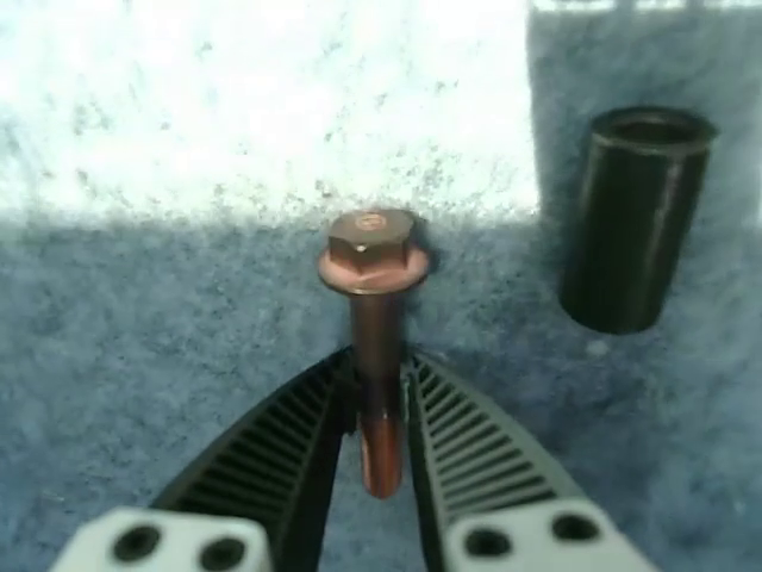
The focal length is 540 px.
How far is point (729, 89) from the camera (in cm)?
8.3
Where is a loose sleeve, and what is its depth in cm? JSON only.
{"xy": [634, 219], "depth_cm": 8.2}
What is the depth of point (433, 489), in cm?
8.5
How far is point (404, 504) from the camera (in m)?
0.159
